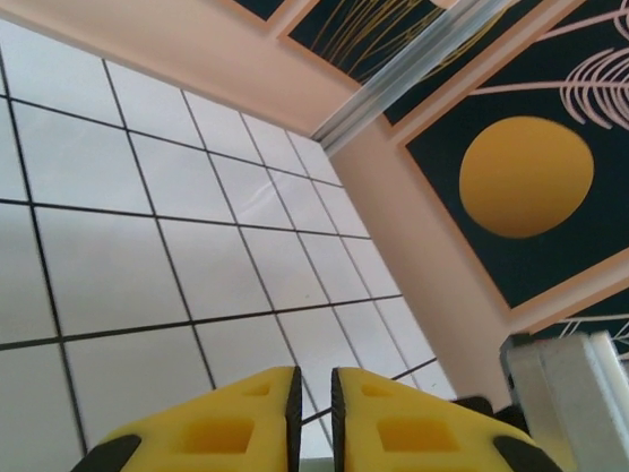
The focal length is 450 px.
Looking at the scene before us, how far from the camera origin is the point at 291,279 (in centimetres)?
48.1

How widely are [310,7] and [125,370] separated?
1.591ft

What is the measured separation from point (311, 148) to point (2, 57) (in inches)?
17.92

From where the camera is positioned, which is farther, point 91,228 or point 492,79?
point 492,79

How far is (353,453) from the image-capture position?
6.2 cm

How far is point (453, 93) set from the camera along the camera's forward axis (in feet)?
2.335

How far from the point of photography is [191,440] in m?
0.070

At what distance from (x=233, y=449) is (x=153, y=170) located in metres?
0.379

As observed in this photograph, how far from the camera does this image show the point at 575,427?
4.83 inches

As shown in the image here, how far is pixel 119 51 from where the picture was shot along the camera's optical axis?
0.481 m

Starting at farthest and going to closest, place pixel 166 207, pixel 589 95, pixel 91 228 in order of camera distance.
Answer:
pixel 589 95 > pixel 166 207 > pixel 91 228

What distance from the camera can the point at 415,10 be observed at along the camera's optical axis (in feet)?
2.155

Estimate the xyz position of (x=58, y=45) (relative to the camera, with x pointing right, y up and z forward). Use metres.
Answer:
(-0.242, 0.179, 0.411)

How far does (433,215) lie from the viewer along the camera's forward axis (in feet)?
2.342

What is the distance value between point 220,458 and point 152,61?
543mm

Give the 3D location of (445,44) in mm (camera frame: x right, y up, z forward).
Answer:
(211, 308, 712)

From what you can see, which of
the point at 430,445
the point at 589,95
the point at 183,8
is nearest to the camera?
the point at 430,445

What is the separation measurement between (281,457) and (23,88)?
0.398m

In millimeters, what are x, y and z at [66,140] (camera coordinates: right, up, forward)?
(-201, 77, 355)

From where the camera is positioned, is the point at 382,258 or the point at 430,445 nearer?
the point at 430,445

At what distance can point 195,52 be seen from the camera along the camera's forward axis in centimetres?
54.4

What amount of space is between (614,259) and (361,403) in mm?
629

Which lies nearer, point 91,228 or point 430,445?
point 430,445
